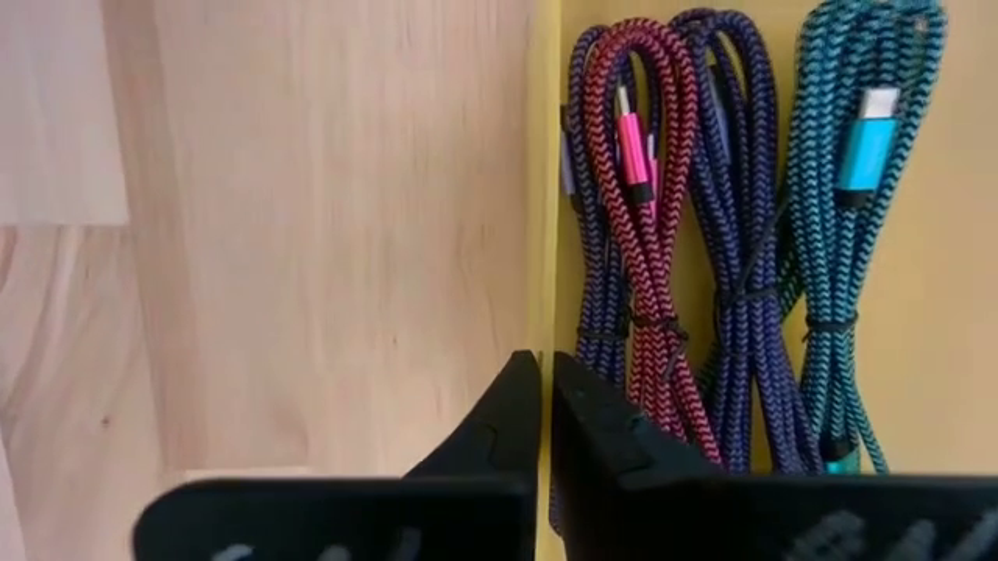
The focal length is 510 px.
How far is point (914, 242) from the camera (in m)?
0.167
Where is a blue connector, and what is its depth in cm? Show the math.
Location: (870, 139)
Edges: (852, 207), (886, 88)
Apparent span = √((886 − 852)² + (207 − 88)²) = 124 px
Physical span ≈ 3.0 cm
Distance = focal length × physical span / apparent span = 510 × 3.0 / 124 = 12.3 cm
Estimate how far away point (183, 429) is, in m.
0.164
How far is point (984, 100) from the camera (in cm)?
16.1
